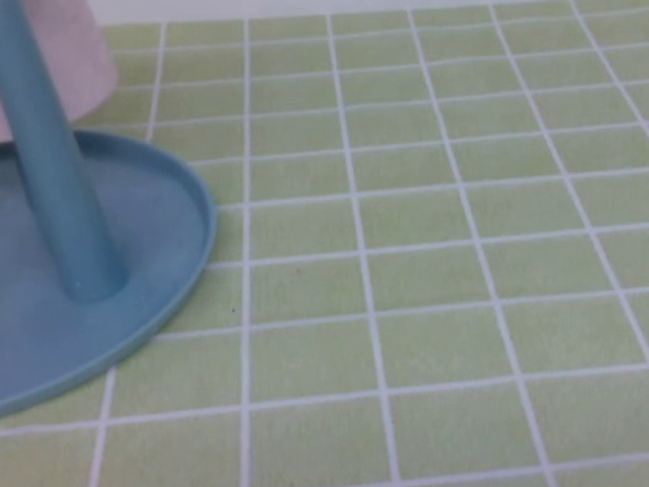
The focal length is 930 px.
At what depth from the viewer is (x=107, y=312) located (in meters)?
0.38

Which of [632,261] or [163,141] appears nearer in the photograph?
[632,261]

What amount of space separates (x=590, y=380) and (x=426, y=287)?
7.8 cm

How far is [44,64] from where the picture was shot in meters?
0.33

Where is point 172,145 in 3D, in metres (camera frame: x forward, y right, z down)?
(0.478, -0.076, -0.049)

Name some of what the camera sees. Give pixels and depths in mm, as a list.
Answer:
- green-checked desk [538,247]: 402 mm

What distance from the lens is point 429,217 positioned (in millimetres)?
421

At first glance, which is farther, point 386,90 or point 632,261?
point 386,90

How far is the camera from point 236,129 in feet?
1.60

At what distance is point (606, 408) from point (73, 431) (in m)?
0.19

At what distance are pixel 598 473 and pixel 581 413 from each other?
26 mm

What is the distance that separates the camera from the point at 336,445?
0.32 m

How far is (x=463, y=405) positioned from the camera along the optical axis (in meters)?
0.34

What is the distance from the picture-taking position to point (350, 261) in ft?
1.31

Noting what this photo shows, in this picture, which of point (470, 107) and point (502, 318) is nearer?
point (502, 318)

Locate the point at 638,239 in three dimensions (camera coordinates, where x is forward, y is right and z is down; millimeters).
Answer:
(402, 137, -2)

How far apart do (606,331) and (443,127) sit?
158 millimetres

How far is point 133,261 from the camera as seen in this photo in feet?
1.32
